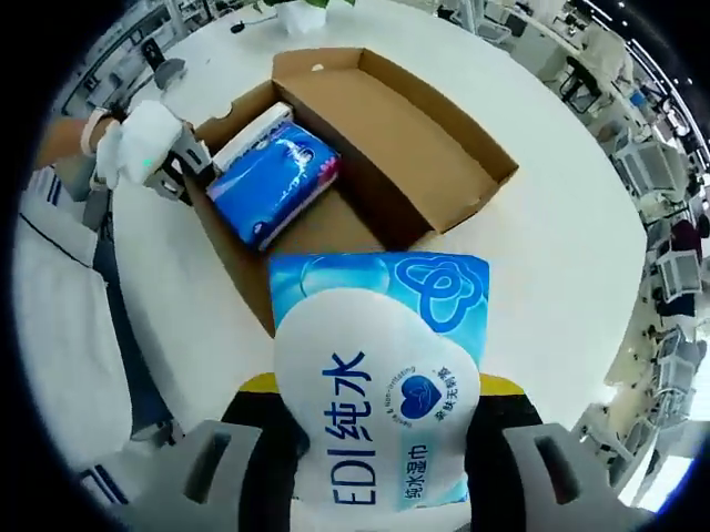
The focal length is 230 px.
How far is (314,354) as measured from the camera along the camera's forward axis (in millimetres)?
70

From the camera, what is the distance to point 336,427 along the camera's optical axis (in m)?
0.067

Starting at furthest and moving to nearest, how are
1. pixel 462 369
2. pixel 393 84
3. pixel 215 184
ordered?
pixel 393 84
pixel 215 184
pixel 462 369

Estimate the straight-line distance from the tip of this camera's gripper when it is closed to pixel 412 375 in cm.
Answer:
6.2

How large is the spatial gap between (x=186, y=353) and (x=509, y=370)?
17.21 inches

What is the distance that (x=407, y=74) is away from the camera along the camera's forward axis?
23.6 centimetres

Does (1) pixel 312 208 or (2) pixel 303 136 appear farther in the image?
(1) pixel 312 208

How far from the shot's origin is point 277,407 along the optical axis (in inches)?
2.72

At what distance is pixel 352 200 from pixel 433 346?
0.236m

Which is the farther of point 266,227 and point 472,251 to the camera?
point 472,251

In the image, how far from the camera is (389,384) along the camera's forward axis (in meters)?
0.069

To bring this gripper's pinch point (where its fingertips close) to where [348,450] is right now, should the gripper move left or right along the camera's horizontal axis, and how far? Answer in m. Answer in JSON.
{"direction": "left", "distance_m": 0.019}

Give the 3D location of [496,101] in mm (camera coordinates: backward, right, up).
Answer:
(-343, 265, 359)

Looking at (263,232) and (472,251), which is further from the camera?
(472,251)

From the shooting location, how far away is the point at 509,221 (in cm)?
28.9

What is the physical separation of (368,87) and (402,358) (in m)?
0.337

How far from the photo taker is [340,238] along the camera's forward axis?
0.874 ft

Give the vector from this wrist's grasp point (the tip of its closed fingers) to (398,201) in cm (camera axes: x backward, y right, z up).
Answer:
(-7.3, 1.3, 11.8)

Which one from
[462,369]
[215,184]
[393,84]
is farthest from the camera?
[393,84]

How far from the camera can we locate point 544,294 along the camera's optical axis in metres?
0.274

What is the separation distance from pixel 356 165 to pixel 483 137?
0.534 ft

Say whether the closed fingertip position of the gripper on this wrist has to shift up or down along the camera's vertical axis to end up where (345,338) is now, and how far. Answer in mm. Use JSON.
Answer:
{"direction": "up", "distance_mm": 34}

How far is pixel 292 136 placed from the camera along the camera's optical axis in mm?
223

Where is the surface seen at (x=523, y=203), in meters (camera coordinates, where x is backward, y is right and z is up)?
(-0.297, 0.236, 0.105)

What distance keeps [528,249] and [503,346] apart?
5.64 inches

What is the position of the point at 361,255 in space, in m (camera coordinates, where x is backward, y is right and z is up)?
(-0.081, -0.003, 0.005)

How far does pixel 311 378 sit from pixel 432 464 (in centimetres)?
5.9
